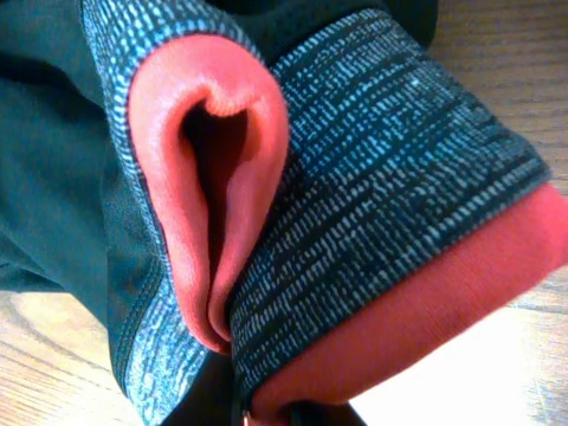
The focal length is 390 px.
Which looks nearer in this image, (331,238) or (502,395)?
(331,238)

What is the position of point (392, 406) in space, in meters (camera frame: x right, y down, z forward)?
(0.052, 0.093, 0.185)

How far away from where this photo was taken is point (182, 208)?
0.219ft

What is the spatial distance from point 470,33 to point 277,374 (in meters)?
0.130

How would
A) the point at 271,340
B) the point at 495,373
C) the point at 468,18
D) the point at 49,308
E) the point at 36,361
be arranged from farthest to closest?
the point at 36,361
the point at 49,308
the point at 495,373
the point at 468,18
the point at 271,340

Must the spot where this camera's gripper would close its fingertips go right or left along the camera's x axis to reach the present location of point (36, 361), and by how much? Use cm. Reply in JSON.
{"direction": "left", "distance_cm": 17.5}

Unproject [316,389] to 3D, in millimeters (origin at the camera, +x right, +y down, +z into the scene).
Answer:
(5, 28, 62)

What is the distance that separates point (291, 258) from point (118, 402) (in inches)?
9.46

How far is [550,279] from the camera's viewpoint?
148mm

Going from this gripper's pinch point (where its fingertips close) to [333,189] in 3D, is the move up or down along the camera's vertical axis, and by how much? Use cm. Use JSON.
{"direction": "up", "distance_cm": 3.9}

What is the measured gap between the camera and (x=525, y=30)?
0.129 meters

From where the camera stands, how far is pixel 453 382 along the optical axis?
0.172 m

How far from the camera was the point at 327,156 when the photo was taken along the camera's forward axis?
0.244 feet

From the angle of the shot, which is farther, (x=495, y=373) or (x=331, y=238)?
(x=495, y=373)

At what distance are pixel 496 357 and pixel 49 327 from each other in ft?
0.865

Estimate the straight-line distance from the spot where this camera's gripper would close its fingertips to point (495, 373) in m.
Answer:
0.121

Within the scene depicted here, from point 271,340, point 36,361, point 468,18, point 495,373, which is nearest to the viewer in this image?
point 271,340

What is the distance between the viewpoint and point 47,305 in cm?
24.7

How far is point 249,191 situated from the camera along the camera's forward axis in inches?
2.70

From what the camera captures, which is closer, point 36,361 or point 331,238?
point 331,238

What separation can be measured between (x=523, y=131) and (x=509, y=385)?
0.344 ft

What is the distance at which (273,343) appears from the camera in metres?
0.068

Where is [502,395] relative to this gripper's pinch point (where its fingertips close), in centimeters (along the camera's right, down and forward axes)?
(9.7, 4.4, 7.1)

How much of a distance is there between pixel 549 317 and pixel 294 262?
133mm

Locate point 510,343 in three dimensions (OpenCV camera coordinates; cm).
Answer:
(9.2, 5.3, 15.9)

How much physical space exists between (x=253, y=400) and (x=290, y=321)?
0.014 metres

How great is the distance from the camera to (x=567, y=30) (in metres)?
0.126
